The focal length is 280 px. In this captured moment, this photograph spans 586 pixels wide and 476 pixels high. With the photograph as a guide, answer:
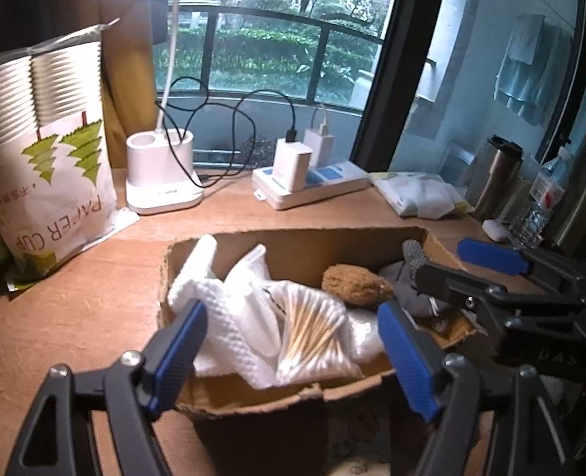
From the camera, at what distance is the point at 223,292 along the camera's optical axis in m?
0.172

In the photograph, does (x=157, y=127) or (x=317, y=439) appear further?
(x=157, y=127)

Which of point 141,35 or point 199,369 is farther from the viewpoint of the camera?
point 141,35

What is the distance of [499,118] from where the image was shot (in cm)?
138.2

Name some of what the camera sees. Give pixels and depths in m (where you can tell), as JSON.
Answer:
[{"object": "open cardboard box", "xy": [292, 253], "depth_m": 0.238}, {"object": "paper cup bag", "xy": [53, 176]}, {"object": "brown plush", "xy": [355, 283], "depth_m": 0.206}]

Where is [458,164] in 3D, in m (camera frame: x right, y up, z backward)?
(1.403, 0.610, -1.971)

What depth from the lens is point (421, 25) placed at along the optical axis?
361 mm

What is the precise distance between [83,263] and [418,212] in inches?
18.25

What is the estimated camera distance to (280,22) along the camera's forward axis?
0.409m

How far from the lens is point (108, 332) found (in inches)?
7.24

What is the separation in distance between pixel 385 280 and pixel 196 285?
17.3 centimetres

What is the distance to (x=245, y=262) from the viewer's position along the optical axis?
20.9cm

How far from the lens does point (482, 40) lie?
1307 mm

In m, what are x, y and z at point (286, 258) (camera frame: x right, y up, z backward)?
(-0.005, -0.017, -0.239)

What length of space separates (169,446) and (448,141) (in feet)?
8.388

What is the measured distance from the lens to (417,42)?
387 millimetres

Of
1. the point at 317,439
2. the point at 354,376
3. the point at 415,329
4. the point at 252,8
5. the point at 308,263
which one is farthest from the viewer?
the point at 252,8

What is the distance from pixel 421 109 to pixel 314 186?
6.591 feet
